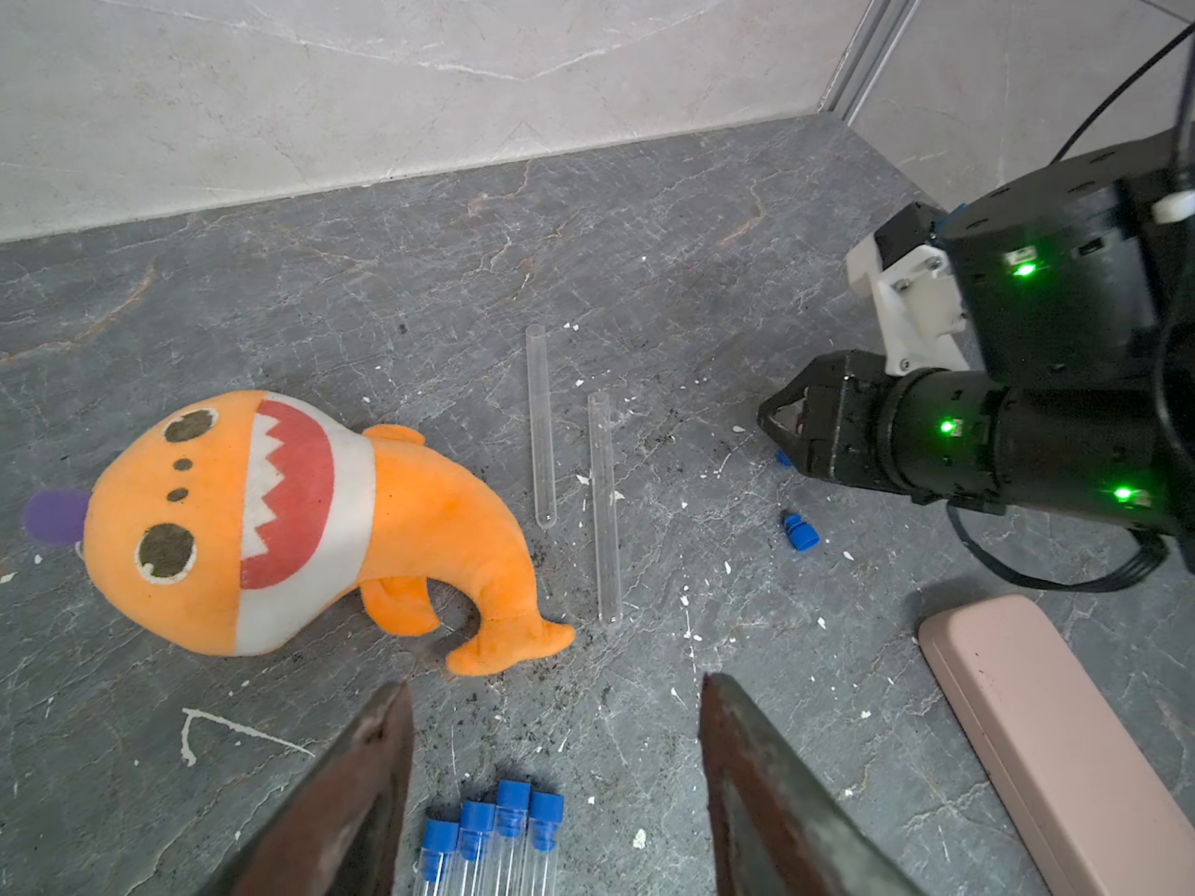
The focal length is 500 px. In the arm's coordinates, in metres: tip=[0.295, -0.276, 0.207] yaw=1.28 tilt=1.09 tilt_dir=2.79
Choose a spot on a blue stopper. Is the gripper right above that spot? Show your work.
Blue stopper: at (513, 800)
Going straight down, the gripper lands at: (512, 769)
Offset right in the image ≈ 0.000 m
Offset up in the image ≈ -0.011 m
Image right, in the arm's axes = (cos(yaw), sin(yaw)) = (cos(1.28), sin(1.28)) = (0.287, 0.958)
Image up, in the arm's axes = (-sin(yaw), cos(yaw)) = (-0.958, 0.287)
Move = offset right × image right + offset up × image up = 0.000 × (0.287, 0.958) + (-0.011) × (-0.958, 0.287) = (0.011, -0.003) m
Target = tip + move = (0.295, -0.276) + (0.011, -0.003) = (0.306, -0.279) m
Distance to move = √(0.011² + (-0.003)²) = 0.011 m
Lined up (within 0.02 m)? 0.011 < 0.02, so yes
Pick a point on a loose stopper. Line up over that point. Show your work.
Loose stopper: at (799, 531)
Going straight down, the gripper lands at: (512, 769)
Offset right in the image ≈ 0.177 m
Offset up in the image ≈ 0.122 m
Image right, in the arm's axes = (cos(yaw), sin(yaw)) = (cos(1.28), sin(1.28)) = (0.287, 0.958)
Image up, in the arm's axes = (-sin(yaw), cos(yaw)) = (-0.958, 0.287)
Move = offset right × image right + offset up × image up = 0.177 × (0.287, 0.958) + 0.122 × (-0.958, 0.287) = (-0.066, 0.205) m
Target = tip + move = (0.295, -0.276) + (-0.066, 0.205) = (0.229, -0.071) m
Distance to move = √((-0.066)² + 0.205²) = 0.215 m
Lined up before moving (within 0.02 m)? 0.215 ≥ 0.02, so no
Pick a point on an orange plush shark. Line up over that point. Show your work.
Orange plush shark: at (275, 526)
Going straight down, the gripper lands at: (512, 769)
Offset right in the image ≈ -0.113 m
Offset up in the image ≈ 0.080 m
Image right, in the arm's axes = (cos(yaw), sin(yaw)) = (cos(1.28), sin(1.28)) = (0.287, 0.958)
Image up, in the arm's axes = (-sin(yaw), cos(yaw)) = (-0.958, 0.287)
Move = offset right × image right + offset up × image up = -0.113 × (0.287, 0.958) + 0.080 × (-0.958, 0.287) = (-0.109, -0.085) m
Target = tip + move = (0.295, -0.276) + (-0.109, -0.085) = (0.186, -0.361) m
Distance to move = √((-0.109)² + (-0.085)²) = 0.138 m
Lined up before moving (within 0.02 m)? 0.138 ≥ 0.02, so no
